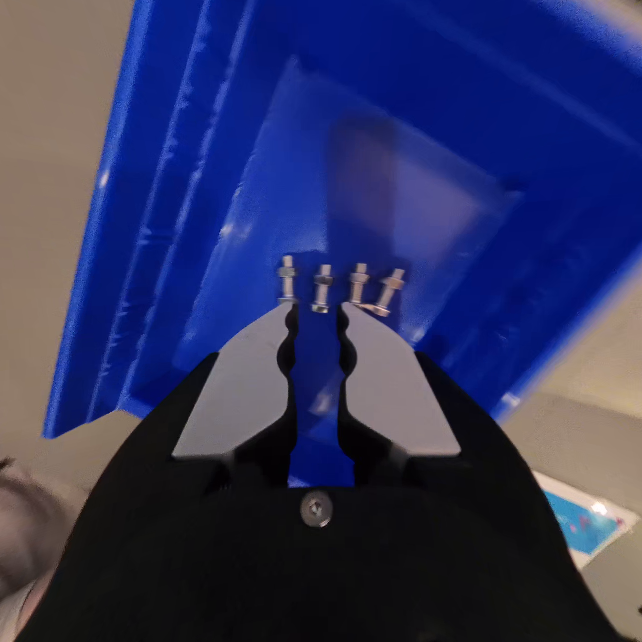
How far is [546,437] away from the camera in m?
0.24

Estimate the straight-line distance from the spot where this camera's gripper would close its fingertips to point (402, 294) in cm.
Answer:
9.8

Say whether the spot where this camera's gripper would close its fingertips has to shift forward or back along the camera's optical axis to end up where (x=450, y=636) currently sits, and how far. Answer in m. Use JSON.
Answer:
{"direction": "back", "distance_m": 0.108}

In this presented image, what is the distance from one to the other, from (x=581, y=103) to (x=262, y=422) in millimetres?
167

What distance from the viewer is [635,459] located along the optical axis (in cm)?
24.0

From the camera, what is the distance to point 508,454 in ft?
0.21

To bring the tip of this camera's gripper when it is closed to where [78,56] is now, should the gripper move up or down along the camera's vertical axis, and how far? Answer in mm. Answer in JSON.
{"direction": "up", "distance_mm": 181}

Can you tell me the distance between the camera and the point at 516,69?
10.7 centimetres

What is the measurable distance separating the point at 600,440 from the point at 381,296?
0.24 m

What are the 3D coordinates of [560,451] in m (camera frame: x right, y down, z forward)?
(0.217, 0.118, 0.244)

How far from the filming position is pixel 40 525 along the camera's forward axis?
341 millimetres

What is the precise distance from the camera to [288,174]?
19.8 centimetres

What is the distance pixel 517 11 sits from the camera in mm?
90

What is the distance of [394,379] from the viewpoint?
8.4cm

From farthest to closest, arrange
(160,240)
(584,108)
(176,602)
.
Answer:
(160,240) > (584,108) > (176,602)

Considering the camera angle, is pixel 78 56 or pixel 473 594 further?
pixel 78 56

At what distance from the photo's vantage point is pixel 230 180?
19.0 centimetres

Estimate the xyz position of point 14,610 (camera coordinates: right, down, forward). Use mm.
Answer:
(-246, 232, 216)

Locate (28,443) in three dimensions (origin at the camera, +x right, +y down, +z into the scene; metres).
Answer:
(-0.334, 0.140, 0.308)

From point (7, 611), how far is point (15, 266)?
0.29 metres

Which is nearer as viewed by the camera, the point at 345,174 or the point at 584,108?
the point at 584,108

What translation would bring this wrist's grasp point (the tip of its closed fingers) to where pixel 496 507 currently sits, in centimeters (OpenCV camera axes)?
(3.7, 4.4, -9.1)

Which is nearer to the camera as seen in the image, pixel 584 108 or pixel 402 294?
pixel 584 108

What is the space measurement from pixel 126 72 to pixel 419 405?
15.7cm

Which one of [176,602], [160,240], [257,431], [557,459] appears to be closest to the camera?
[176,602]

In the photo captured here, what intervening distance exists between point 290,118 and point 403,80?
78 millimetres

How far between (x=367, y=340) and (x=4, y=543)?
0.49m
